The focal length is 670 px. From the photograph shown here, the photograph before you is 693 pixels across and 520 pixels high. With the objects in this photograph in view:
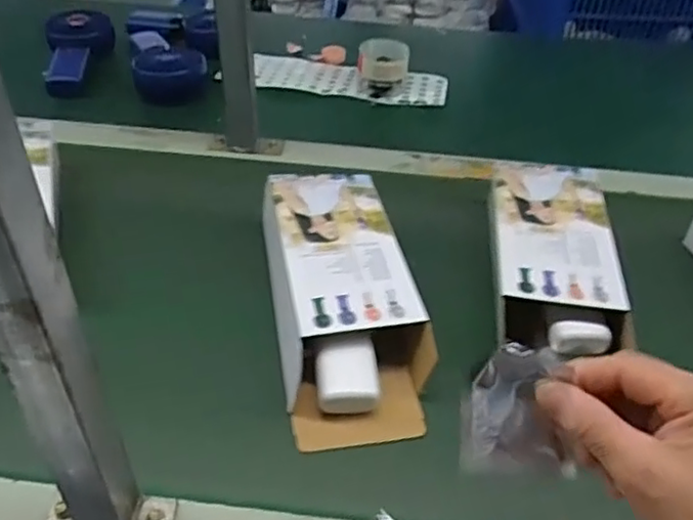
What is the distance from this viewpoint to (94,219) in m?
0.69

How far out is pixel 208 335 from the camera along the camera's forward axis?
697mm

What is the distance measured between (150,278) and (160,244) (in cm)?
3.9

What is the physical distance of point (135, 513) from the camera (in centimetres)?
43.1

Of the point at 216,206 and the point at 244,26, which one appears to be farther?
the point at 216,206

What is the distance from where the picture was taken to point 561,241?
583 mm

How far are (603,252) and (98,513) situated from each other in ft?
1.42

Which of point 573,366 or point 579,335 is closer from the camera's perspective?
point 573,366

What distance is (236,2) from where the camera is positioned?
633 millimetres

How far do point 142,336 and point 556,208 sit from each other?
1.380 ft

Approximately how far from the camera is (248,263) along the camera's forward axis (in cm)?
71.8

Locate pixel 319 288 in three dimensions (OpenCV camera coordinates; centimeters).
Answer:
(-2.1, 2.2, 53.0)

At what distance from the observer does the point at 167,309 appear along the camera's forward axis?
69.1 cm

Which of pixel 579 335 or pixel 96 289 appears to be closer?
pixel 579 335

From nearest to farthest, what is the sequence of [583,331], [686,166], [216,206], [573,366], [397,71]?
[573,366] → [583,331] → [216,206] → [397,71] → [686,166]

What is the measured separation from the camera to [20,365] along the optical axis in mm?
311

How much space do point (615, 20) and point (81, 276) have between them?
4.972ft

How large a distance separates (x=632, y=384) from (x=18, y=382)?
30.0 cm

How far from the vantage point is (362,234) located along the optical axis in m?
0.58

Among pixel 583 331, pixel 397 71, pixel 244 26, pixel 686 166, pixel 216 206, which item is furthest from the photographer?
pixel 686 166

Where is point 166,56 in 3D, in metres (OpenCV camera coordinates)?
(-0.221, -0.249, 0.820)

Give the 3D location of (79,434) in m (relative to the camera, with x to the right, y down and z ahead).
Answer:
(-0.138, 0.090, 0.344)

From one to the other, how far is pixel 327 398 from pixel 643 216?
0.41 m
